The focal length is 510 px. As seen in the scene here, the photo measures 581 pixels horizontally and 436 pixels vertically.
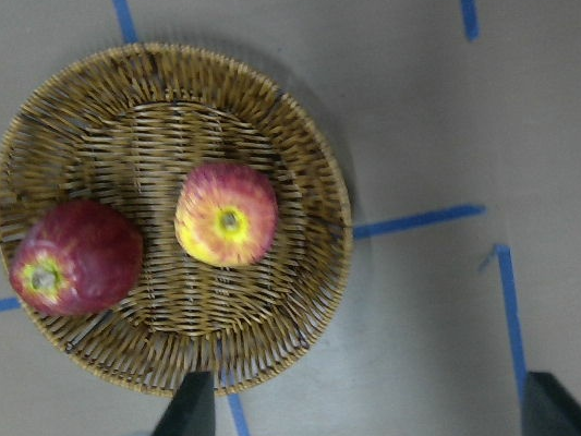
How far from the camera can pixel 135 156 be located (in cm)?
38.7

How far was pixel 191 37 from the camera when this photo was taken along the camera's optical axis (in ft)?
1.206

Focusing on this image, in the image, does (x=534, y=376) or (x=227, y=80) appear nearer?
(x=534, y=376)

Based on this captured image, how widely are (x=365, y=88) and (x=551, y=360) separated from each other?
27.4cm

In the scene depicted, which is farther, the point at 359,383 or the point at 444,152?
the point at 359,383

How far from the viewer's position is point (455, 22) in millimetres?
350

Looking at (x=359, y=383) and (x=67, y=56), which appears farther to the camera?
(x=359, y=383)

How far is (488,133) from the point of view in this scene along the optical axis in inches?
14.53

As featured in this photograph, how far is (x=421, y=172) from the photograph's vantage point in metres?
0.381

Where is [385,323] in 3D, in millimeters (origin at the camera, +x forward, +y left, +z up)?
(416, -78, -87)

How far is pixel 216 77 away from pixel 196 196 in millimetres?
86

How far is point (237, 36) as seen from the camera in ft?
1.197

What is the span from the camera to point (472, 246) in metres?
0.393

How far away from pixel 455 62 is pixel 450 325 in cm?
20.8

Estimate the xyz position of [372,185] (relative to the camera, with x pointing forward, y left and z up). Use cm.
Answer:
(38.6, -6.2, 2.5)

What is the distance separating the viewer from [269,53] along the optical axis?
14.42 inches

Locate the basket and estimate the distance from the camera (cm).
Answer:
(160,122), 37.9 cm

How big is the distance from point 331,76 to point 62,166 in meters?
0.209

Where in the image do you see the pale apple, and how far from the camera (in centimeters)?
(226,215), 33.0 centimeters
